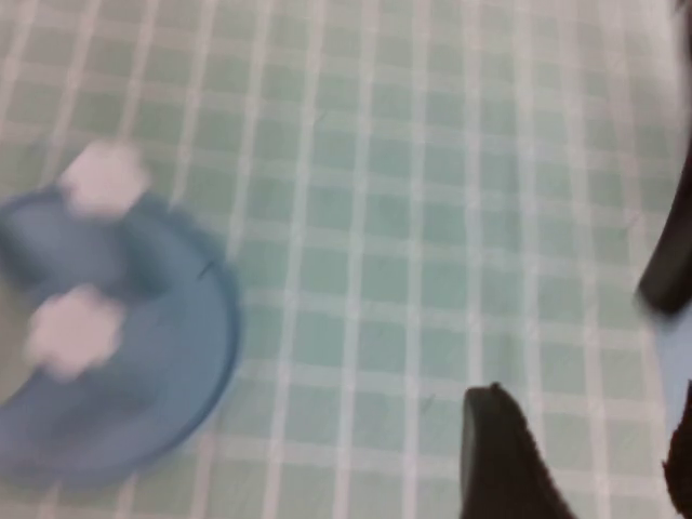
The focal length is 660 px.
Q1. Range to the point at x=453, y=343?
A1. around 412 mm

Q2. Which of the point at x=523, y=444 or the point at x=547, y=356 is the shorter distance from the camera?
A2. the point at x=523, y=444

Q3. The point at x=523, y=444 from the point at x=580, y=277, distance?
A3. around 376 mm

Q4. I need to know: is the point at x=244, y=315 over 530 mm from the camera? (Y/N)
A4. N

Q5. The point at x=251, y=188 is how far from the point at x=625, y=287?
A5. around 258 mm

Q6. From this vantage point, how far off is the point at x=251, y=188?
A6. around 431 mm

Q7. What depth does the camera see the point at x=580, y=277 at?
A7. around 442 mm

